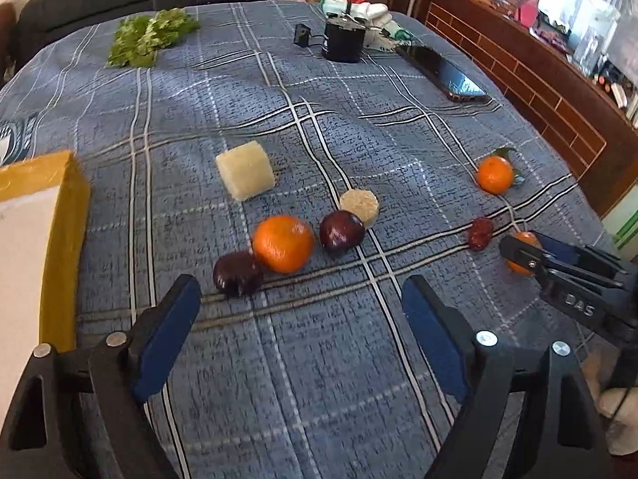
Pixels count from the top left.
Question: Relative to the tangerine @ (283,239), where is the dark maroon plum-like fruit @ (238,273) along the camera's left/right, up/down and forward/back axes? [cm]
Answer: 2.5 left, then 1.9 down, then 0.9 back

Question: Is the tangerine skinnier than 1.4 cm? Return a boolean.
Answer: false

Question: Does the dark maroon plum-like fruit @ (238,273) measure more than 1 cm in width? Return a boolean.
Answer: true

